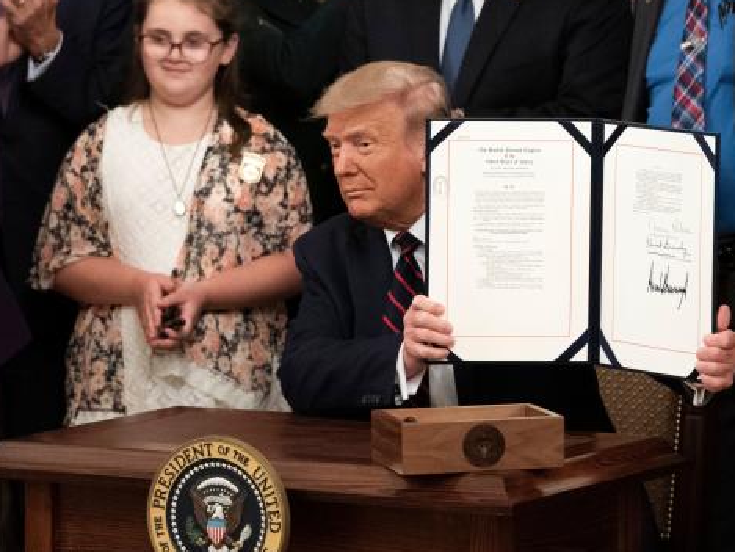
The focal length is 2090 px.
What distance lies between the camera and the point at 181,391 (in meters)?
4.81

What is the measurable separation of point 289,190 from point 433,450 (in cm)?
155

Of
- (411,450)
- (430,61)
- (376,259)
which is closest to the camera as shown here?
(411,450)

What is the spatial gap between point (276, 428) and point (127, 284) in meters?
0.95

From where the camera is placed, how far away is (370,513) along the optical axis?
3590mm

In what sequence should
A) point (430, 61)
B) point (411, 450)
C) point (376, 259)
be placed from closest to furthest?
point (411, 450) → point (376, 259) → point (430, 61)

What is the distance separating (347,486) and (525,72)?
5.35ft

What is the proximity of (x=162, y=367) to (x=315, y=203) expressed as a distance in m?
0.74

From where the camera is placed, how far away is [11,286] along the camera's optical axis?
513cm

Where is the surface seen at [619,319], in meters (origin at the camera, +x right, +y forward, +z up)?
(0.45, 3.75, -0.08)

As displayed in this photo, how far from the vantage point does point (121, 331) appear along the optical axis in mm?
4878

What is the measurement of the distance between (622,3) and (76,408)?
5.29 ft

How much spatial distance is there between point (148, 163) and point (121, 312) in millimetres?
354

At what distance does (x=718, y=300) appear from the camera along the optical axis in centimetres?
457

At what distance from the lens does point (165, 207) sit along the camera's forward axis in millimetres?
4891

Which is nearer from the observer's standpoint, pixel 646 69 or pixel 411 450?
pixel 411 450

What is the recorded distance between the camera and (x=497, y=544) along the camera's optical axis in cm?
343

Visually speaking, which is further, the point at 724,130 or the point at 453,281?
the point at 724,130

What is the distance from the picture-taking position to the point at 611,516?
373cm

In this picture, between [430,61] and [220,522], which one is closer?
[220,522]

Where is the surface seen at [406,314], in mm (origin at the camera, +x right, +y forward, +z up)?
(72, 3851, -71)

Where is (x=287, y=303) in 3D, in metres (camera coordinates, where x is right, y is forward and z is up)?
(-0.20, 5.26, -0.07)

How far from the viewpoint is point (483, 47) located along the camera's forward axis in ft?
16.1
